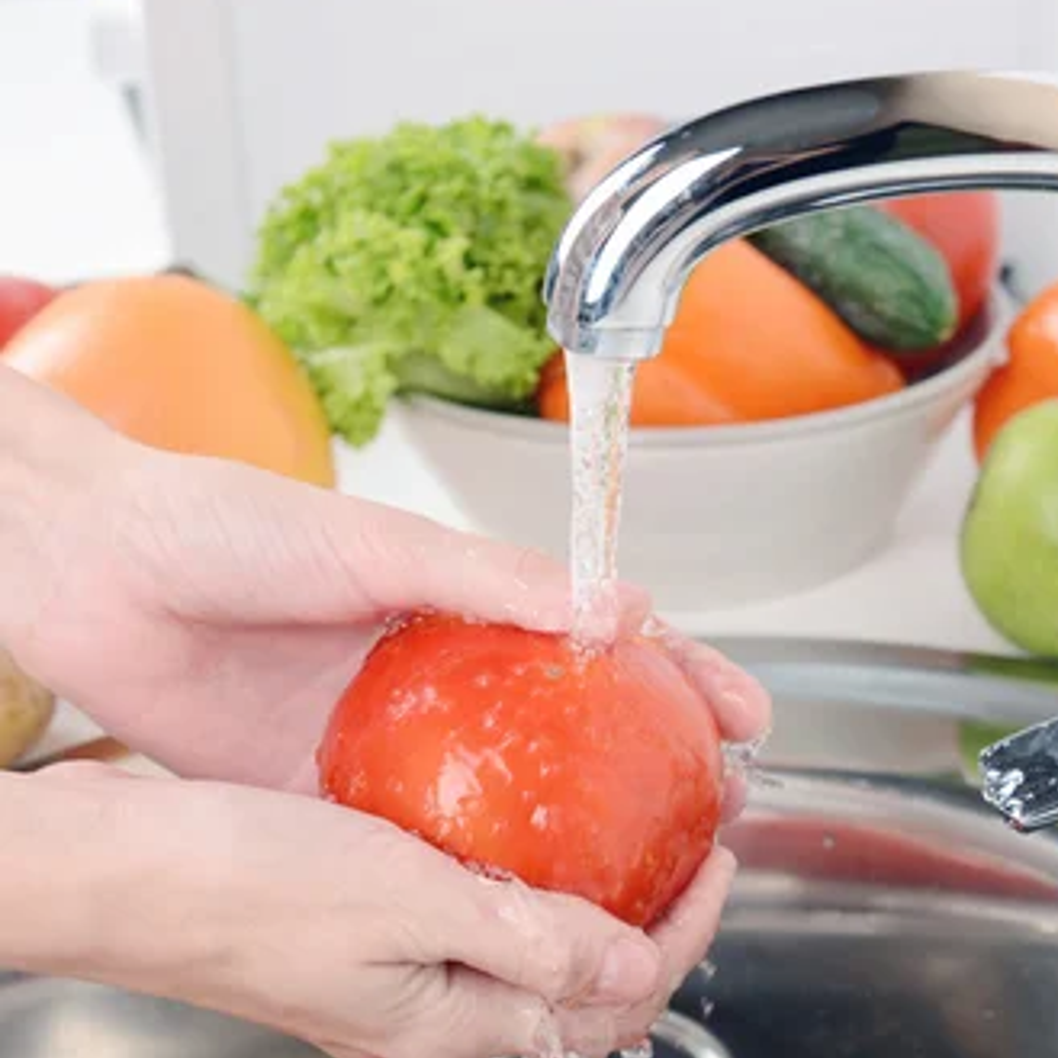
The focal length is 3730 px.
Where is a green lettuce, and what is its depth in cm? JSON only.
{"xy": [416, 268], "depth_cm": 115.8}
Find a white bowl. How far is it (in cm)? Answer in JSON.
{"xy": [715, 480], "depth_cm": 113.5}
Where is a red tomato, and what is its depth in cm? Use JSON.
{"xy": [535, 757], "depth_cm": 85.6}
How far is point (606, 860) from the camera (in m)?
0.87
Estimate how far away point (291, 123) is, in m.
1.56
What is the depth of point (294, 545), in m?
0.95
